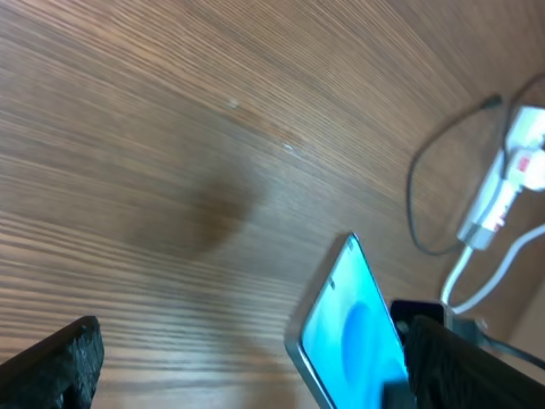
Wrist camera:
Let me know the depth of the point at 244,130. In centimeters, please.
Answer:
30.3 cm
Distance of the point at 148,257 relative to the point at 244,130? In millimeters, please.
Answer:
131 mm
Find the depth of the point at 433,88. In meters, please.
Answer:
0.405 m
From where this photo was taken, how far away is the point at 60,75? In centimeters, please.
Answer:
22.2 cm
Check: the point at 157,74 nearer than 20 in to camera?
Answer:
Yes
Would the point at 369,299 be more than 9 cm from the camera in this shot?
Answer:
Yes
